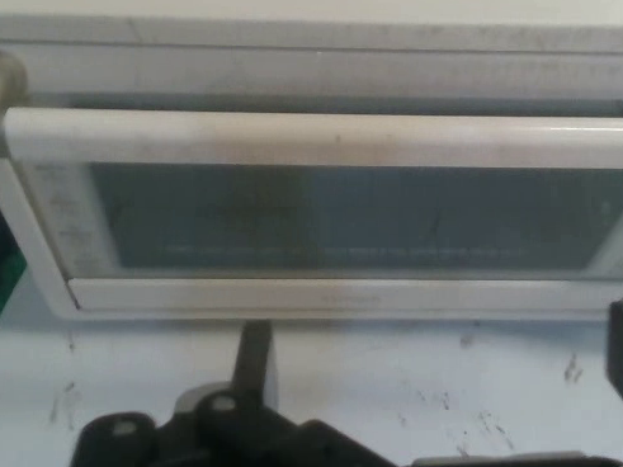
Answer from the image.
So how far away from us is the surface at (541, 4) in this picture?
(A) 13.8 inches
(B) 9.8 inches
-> A
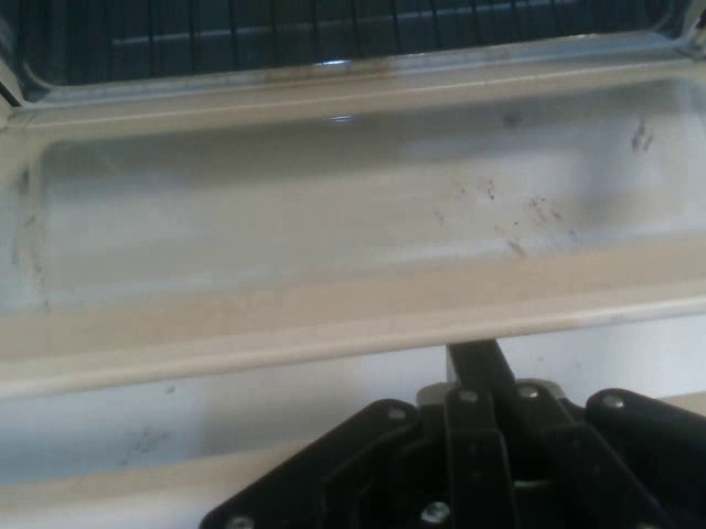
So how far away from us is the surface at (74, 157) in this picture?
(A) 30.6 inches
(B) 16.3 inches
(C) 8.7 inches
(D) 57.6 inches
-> B
